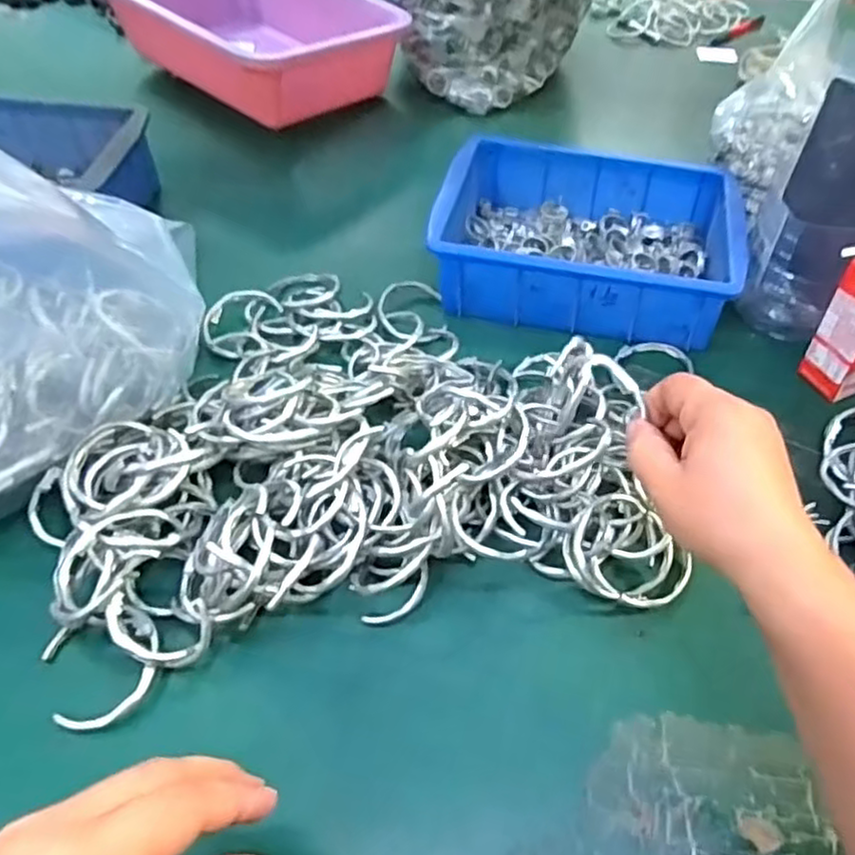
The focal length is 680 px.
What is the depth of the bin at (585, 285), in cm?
58.4
